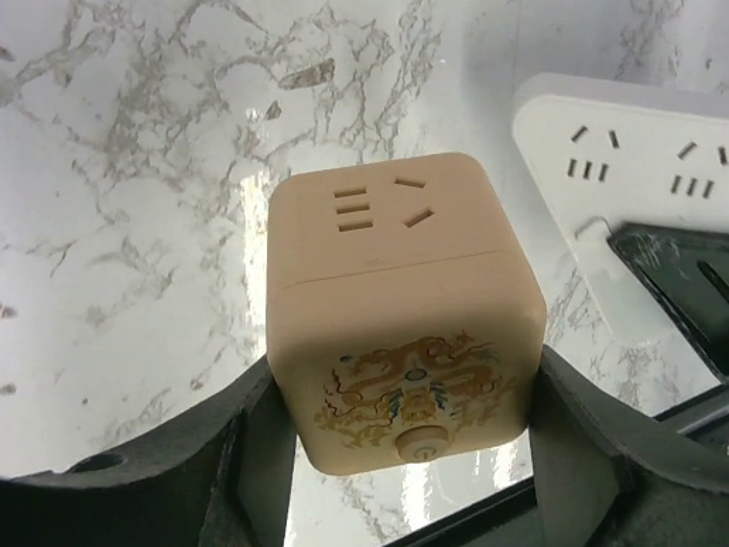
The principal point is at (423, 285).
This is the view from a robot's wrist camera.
Where is the beige cube plug located with respect to the camera? Answer as x, y, z in centimeters, with axes x right, y down, z forward. Answer: [-0.4, 0.5, 10.3]
Tell me the x, y and z of the white power strip as seen from the camera, in centimeters, with x right, y down, z forward. Answer: [10.5, -4.9, 20.9]
